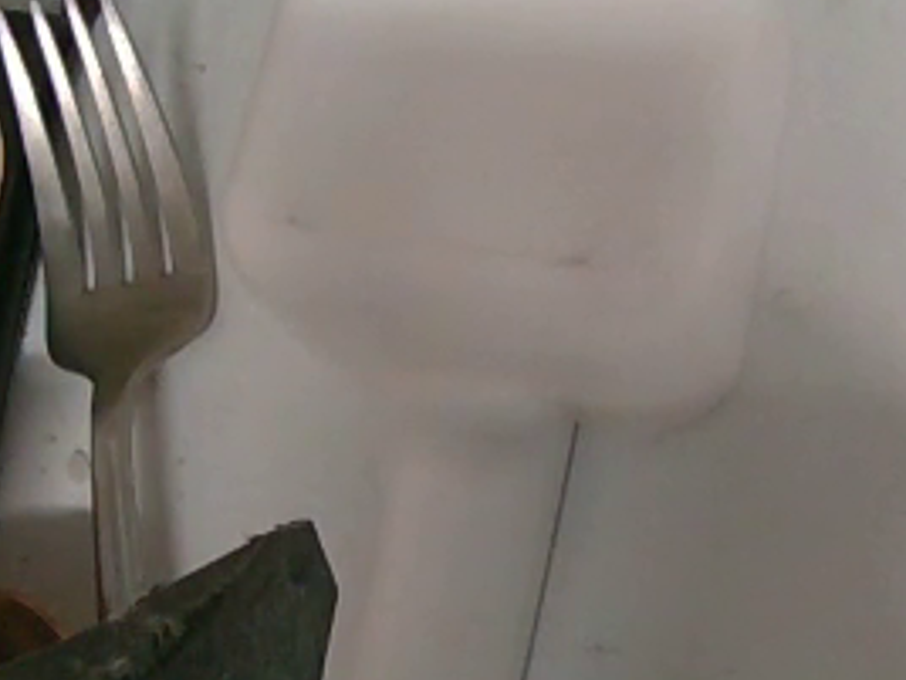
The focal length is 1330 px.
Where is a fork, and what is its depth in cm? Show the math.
Location: (123, 214)
Edges: (49, 309), (213, 282)
Size in the image = sqrt((213 - 49)^2 + (309 - 282)^2) = 166 px
Real size ≈ 2.5 cm
Depth = focal length * real size / size in the image = 1330 * 2.5 / 166 = 20.0 cm
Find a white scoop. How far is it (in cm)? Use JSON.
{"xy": [498, 194], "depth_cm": 15.6}
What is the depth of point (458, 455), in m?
0.178
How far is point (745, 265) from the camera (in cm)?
17.3
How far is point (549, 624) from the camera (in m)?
0.184
